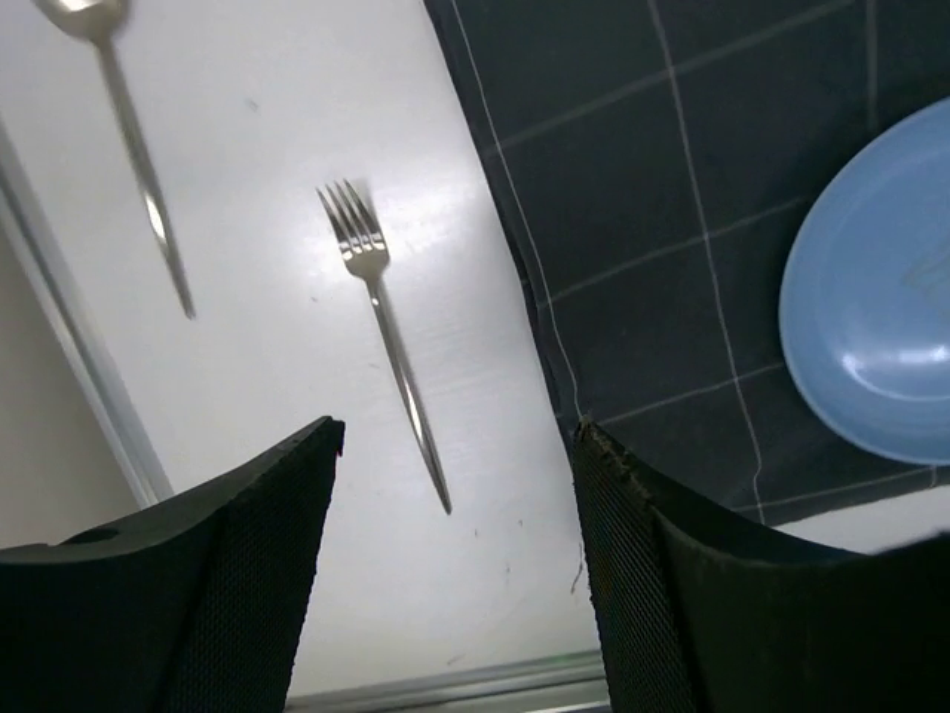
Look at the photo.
With the gripper as reference, the spoon seen at (91,21) sits to the left.
With the gripper as reference, the fork seen at (361,241) sits to the left.
Ignoring sideways offset, the spoon seen at (91,21) is ahead of the fingertips along the gripper's axis by 26.3 cm.
Ignoring sideways offset, the fork seen at (361,241) is ahead of the fingertips along the gripper's axis by 19.4 cm.
